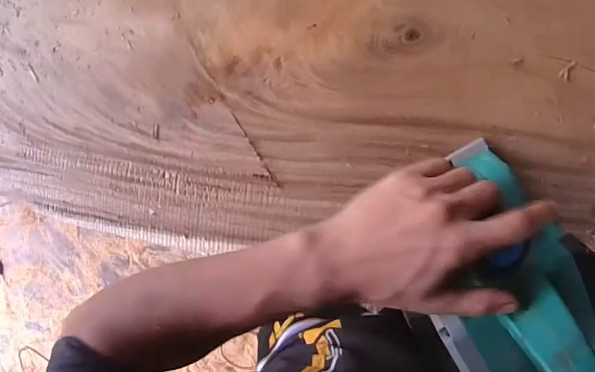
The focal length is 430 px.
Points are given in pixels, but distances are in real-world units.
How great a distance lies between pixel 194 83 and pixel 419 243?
0.816 ft

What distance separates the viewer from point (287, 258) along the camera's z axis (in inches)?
10.86

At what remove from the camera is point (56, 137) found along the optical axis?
0.41 meters

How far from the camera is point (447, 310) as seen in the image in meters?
0.26

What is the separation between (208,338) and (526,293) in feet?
0.76

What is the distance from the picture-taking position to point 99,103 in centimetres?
39.5

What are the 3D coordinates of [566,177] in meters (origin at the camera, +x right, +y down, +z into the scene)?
(0.256, -0.002, 0.350)

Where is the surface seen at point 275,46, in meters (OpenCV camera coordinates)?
(-0.021, -0.124, 0.368)

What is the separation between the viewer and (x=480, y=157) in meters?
0.34

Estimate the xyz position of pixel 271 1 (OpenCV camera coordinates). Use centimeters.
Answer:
(-2.7, -16.6, 36.2)

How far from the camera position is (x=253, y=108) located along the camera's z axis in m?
0.38

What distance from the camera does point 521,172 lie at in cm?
35.6

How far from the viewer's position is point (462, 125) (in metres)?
0.36

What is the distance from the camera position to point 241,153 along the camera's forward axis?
1.259 ft
